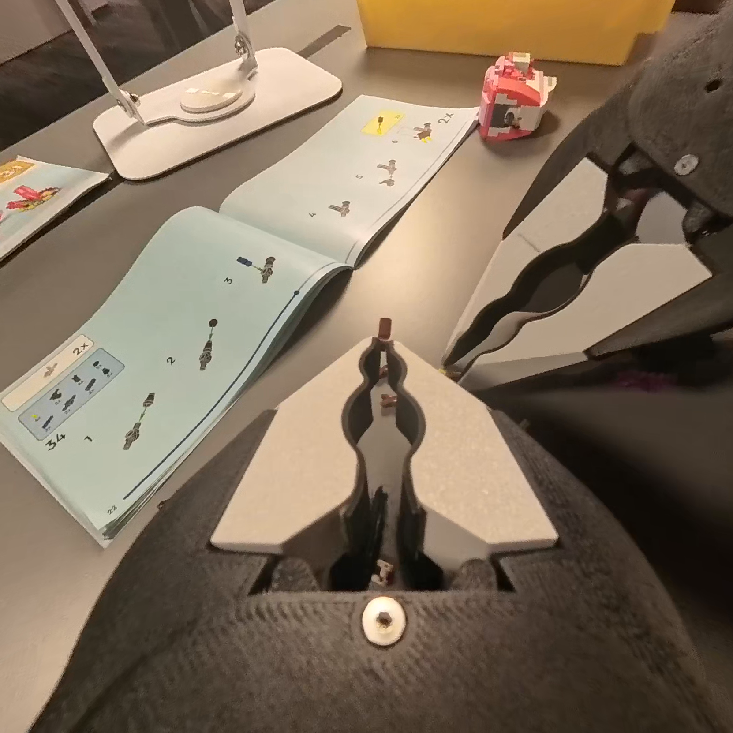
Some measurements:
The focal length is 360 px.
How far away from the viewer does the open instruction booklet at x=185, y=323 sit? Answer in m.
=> 0.221
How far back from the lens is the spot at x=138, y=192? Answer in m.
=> 0.319
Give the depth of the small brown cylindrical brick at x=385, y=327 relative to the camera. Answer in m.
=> 0.153
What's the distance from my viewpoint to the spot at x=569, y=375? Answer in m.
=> 0.173
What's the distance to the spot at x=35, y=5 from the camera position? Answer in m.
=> 2.775
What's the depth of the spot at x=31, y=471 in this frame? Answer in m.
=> 0.191
